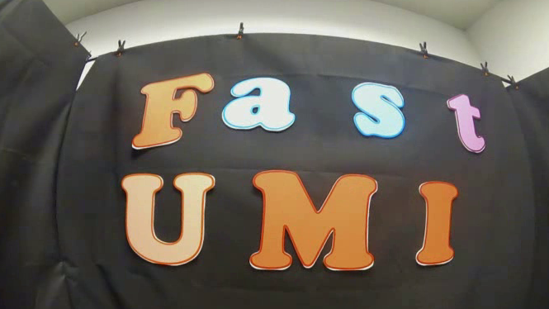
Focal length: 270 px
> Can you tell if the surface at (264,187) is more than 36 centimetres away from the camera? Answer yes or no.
Yes.
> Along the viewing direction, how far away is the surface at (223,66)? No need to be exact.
93 centimetres.
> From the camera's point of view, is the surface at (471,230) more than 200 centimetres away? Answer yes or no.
No.
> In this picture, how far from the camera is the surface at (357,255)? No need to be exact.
66 centimetres.
